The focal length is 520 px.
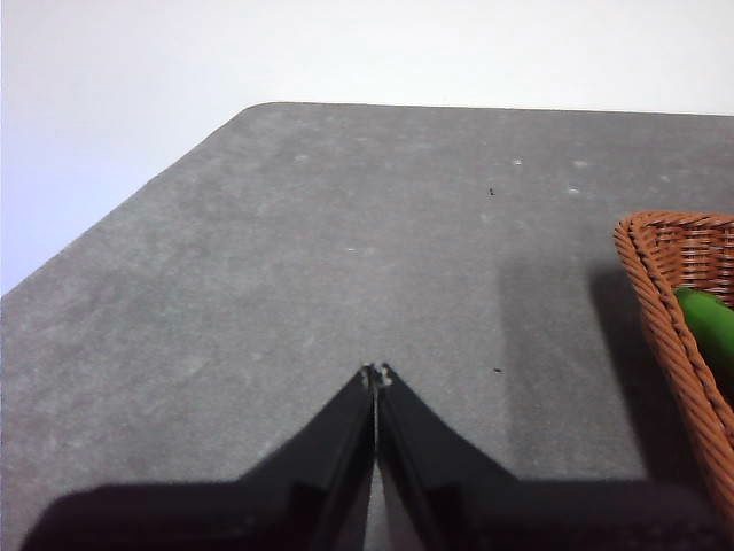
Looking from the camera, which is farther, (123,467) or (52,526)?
(123,467)

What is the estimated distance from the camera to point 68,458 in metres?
0.250

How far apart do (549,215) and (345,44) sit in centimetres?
39.6

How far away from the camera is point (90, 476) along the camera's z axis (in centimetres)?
24.2

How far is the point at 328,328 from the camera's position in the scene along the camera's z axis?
32.9 centimetres

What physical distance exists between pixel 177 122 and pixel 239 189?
0.338 metres

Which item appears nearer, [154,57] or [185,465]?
[185,465]

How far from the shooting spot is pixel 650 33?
64.8 centimetres

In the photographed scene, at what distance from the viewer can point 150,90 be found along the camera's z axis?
763 millimetres

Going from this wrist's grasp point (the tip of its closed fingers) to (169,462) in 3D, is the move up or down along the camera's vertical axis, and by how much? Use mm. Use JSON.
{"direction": "down", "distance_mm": 61}

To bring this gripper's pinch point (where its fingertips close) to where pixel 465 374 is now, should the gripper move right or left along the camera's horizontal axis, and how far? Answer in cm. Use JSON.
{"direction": "right", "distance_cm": 5.1}

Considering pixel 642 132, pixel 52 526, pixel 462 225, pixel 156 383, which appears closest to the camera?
pixel 52 526

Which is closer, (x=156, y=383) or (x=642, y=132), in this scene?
(x=156, y=383)

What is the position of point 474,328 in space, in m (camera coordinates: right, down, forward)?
(0.062, 0.033, 0.328)

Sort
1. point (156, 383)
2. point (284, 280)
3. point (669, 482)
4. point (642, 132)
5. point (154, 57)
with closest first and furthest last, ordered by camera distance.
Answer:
point (669, 482)
point (156, 383)
point (284, 280)
point (642, 132)
point (154, 57)

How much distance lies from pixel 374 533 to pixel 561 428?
0.108 meters

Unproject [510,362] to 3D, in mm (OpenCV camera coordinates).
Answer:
(79, 50, 303)

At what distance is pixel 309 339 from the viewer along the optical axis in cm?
32.1

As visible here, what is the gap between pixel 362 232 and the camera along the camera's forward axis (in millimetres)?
434

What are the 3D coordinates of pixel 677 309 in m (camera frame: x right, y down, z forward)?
(0.138, 0.015, 0.239)

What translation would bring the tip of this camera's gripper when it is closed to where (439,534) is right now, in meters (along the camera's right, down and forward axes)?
(0.008, 0.006, -0.066)

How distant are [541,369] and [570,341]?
34mm

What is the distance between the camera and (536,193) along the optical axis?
0.492 metres

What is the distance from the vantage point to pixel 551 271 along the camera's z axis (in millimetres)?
382

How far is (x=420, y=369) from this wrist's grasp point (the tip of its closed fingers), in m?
0.170

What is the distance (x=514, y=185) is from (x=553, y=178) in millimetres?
45

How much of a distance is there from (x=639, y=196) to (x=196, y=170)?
1.461ft
